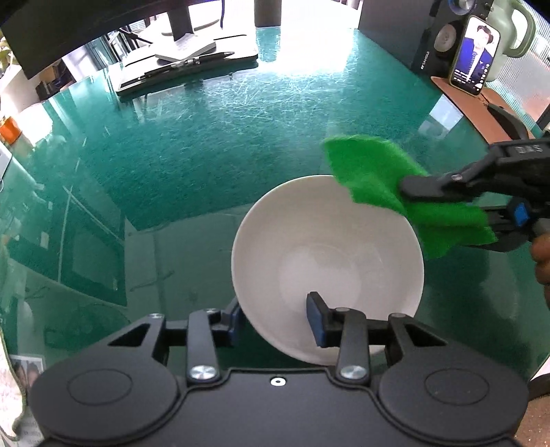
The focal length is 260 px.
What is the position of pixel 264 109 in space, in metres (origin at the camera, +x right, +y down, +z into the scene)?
(-0.017, -0.143, 0.259)

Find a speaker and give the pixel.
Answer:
(437, 38)

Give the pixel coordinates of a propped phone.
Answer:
[473, 55]

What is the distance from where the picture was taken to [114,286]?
0.572 feet

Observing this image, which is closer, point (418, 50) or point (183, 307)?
point (183, 307)

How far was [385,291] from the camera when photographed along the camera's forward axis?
5.58 inches

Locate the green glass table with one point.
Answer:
(206,144)

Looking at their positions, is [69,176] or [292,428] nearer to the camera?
[292,428]

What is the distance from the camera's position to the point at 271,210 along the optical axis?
14.1 centimetres

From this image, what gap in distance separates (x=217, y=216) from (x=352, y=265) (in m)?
0.11

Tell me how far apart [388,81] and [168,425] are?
0.42 metres

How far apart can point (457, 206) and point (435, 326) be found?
0.320ft

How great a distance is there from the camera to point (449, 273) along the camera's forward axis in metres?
0.19

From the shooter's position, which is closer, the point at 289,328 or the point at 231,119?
the point at 289,328

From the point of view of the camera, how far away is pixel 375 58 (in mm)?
341

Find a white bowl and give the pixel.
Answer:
(327, 254)

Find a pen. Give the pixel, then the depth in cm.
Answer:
[185,63], 28.5 cm

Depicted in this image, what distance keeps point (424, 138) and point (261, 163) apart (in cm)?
20.0

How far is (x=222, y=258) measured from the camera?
0.617 ft

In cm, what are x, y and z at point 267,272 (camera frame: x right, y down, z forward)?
(-0.7, 1.9, 14.0)

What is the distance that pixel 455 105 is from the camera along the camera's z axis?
29.9 centimetres

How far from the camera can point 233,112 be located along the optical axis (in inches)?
10.08

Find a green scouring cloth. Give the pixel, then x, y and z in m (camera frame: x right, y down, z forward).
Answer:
(375, 175), at (0.063, -0.041, 0.156)
